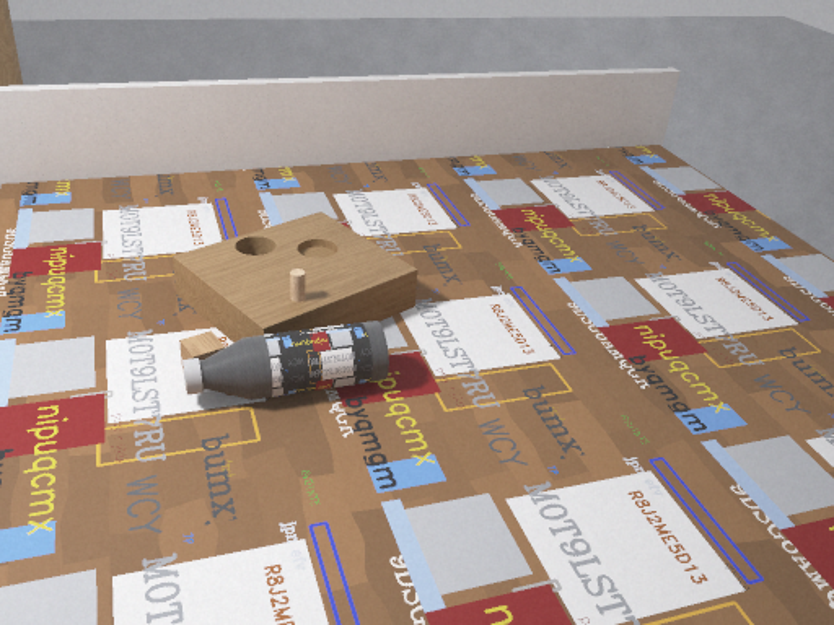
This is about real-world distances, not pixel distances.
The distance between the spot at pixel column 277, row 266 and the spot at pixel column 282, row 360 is 16.4 centimeters.
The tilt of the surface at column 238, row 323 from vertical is 0 degrees.
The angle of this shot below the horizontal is 32 degrees.
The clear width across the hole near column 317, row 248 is 4.3 centimeters.
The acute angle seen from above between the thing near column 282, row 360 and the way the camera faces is 68 degrees.
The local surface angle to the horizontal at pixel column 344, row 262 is 1 degree.
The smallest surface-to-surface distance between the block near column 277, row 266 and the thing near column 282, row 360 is 0.5 centimeters.
